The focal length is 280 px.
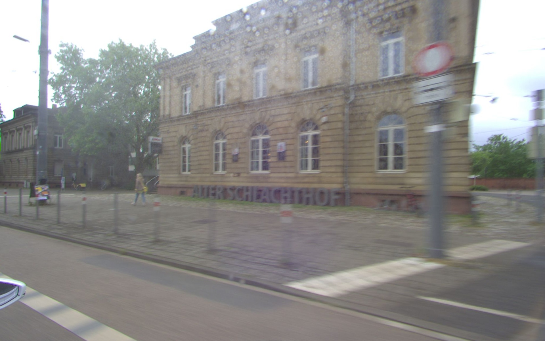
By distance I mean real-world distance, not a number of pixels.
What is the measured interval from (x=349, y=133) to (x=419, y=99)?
352 inches

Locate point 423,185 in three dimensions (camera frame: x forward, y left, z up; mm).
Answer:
(12296, -6628, -432)

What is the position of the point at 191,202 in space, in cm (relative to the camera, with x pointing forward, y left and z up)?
(1678, 492, -154)

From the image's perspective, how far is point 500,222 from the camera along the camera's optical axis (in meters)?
10.3

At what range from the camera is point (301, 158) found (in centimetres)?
1595

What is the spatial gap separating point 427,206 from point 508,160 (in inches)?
2054

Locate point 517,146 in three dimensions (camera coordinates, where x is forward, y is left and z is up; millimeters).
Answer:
(51210, -45000, 5137)

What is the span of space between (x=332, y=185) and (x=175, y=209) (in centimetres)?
777

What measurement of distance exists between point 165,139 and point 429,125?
18.8m

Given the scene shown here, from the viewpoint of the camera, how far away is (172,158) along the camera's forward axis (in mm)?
22077

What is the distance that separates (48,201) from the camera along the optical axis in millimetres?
15812

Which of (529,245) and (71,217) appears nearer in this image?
(529,245)

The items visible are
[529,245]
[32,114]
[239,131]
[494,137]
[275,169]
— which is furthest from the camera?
[494,137]

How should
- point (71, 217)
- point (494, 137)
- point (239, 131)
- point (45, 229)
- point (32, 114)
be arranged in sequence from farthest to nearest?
point (494, 137)
point (32, 114)
point (239, 131)
point (71, 217)
point (45, 229)

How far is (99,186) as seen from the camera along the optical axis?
4435cm

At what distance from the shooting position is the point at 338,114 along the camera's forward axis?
14.0 m

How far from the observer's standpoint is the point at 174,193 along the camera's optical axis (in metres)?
21.8

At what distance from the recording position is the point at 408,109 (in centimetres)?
1269

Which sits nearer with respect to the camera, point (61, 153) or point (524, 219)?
point (524, 219)

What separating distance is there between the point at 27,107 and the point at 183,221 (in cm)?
4739

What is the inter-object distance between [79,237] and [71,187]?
36831 millimetres

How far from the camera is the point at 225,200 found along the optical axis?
56.1 ft
